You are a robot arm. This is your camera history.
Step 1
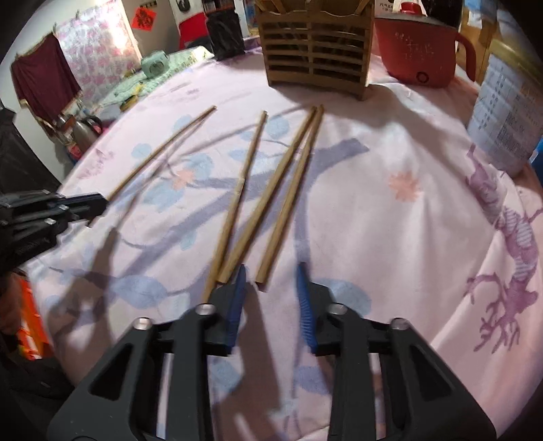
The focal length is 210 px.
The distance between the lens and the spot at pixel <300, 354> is 10.1 cm.
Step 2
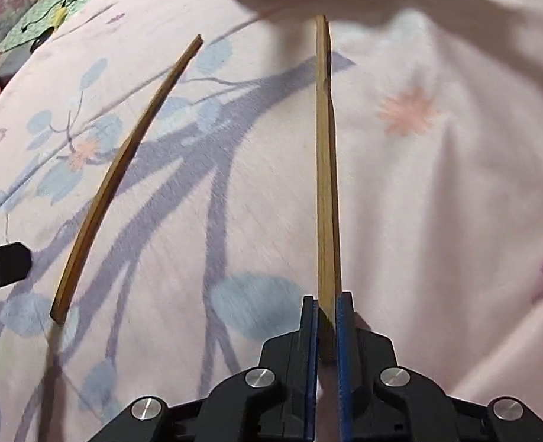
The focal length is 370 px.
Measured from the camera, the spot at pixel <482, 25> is 18.0 cm away.
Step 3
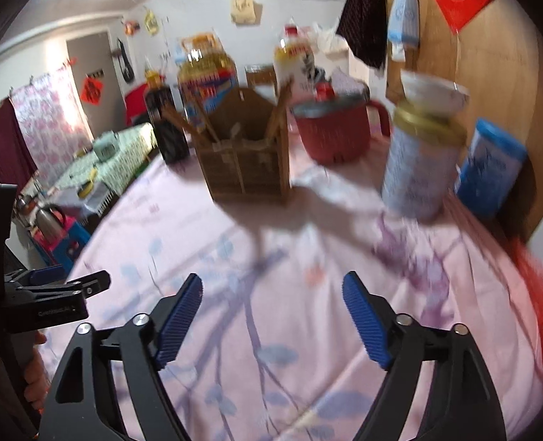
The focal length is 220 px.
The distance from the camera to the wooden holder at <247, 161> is 32.8 cm.
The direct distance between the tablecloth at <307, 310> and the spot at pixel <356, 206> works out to 20.1 cm.
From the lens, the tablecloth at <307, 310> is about 24.2 cm away.
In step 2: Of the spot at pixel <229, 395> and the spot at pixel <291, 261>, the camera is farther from the spot at pixel <291, 261>.
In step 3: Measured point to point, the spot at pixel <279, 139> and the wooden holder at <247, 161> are 6.3 cm apart.
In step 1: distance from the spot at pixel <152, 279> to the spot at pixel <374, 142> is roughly 23.2 cm
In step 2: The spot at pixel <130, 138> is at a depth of 21.0 cm.
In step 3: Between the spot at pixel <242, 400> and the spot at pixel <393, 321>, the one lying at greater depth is the spot at pixel <242, 400>.
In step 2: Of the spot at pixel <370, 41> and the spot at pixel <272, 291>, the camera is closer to the spot at pixel <272, 291>.
